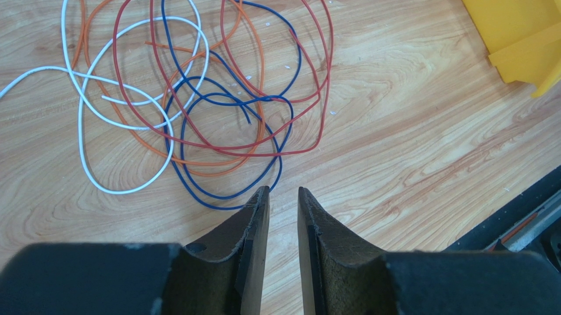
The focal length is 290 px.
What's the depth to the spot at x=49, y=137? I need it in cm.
18.0 cm.

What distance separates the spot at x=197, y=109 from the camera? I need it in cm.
21.2 cm.

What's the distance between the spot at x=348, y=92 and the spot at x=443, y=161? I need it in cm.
12.1 cm.

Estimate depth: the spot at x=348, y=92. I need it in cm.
25.6 cm.

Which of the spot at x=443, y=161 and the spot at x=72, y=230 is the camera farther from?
The spot at x=443, y=161.

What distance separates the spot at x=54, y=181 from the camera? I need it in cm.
17.8 cm.

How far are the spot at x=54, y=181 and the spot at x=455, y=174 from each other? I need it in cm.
33.5 cm.

